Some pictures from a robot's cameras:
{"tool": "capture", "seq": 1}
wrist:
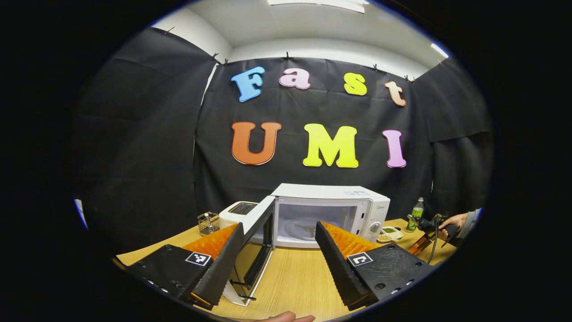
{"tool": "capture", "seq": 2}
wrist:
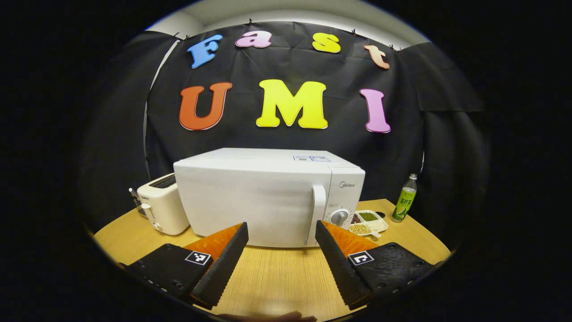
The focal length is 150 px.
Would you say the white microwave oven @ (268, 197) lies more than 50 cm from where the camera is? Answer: no
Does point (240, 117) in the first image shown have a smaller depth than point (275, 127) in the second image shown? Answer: no
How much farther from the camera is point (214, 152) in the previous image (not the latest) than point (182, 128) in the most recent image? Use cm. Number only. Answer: 22.7
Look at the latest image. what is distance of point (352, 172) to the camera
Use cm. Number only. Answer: 24.1
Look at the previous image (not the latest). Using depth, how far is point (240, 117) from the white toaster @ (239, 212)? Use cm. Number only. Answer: 67.4
